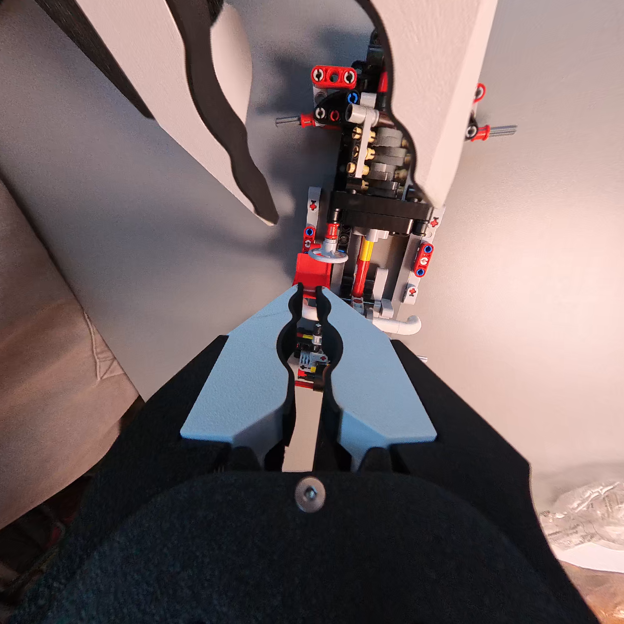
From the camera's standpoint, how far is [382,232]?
6.15 inches

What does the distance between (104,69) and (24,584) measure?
241.3 cm

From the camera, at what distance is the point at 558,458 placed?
264 mm

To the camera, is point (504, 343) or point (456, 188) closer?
point (456, 188)

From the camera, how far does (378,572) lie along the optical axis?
41mm

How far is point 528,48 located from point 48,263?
372 millimetres

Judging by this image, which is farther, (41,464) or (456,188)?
(41,464)

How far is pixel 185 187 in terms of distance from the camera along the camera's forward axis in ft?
0.64

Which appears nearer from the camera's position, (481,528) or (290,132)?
(481,528)

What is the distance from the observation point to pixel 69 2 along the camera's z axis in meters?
0.07

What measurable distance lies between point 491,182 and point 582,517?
0.34 m

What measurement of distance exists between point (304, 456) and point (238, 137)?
324mm

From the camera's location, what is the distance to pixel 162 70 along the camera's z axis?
0.07m

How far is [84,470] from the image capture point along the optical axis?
0.890ft

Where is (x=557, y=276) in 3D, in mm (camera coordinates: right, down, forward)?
(177, -26, 189)

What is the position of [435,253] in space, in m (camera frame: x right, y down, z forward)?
(0.091, -0.043, 0.193)

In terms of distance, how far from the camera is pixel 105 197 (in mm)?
208

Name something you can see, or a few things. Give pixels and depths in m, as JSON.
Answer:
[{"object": "red seat", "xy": [312, 270], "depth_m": 0.174}, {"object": "steering wheel", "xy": [329, 254], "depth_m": 0.151}]
